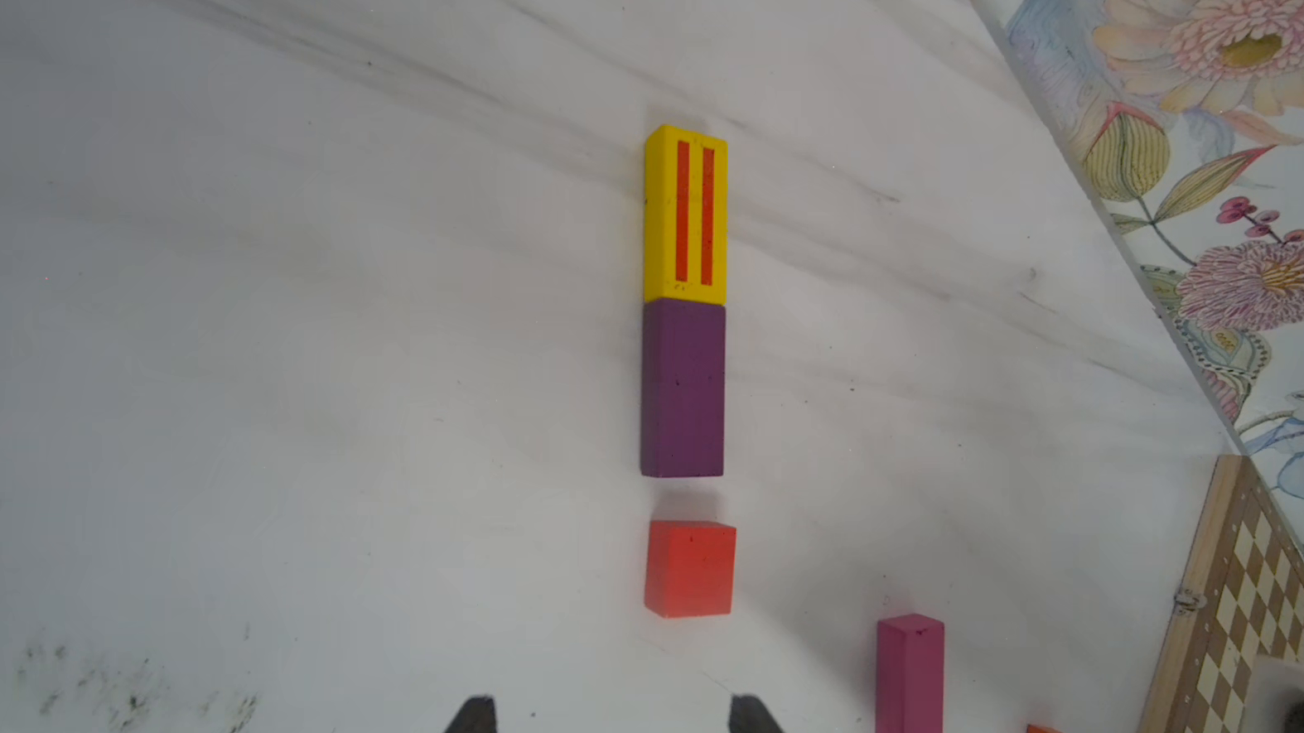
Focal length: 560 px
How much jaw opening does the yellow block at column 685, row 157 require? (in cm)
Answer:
3.0 centimetres
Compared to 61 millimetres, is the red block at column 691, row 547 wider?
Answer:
nope
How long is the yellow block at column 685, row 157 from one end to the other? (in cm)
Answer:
5.7 centimetres
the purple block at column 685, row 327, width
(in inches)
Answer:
1.2 inches
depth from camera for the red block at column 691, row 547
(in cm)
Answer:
19.8 centimetres
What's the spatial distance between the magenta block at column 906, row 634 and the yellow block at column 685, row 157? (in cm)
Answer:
21.2 centimetres
